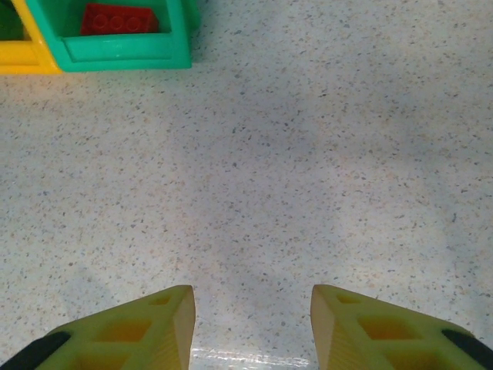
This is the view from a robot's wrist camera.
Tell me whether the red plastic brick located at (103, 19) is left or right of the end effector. left
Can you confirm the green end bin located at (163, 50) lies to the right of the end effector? no
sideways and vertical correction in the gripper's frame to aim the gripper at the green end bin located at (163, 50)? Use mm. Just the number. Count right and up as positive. -73, 64
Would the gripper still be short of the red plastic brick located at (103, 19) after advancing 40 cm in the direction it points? no
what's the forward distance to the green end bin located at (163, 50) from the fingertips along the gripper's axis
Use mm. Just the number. 207
